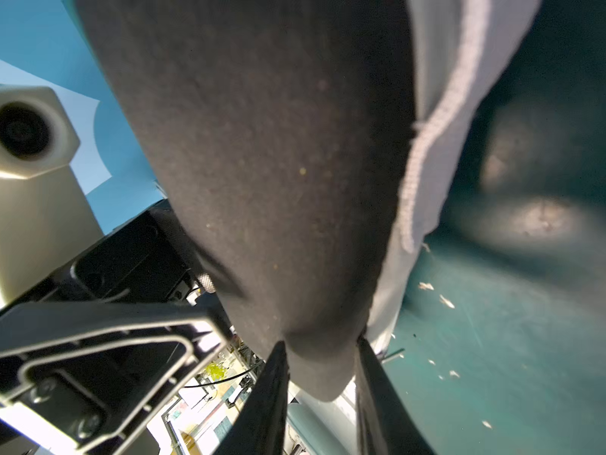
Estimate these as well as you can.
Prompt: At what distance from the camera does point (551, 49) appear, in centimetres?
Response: It's about 4.8 cm away.

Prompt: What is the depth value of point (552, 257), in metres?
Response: Somewhere near 0.068 m.

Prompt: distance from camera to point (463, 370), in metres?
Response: It's about 0.121 m away.

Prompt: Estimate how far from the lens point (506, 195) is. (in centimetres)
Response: Looks like 6.8 cm.

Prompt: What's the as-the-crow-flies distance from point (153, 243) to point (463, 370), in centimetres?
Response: Approximately 17.8 cm.

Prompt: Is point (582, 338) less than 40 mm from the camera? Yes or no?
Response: no

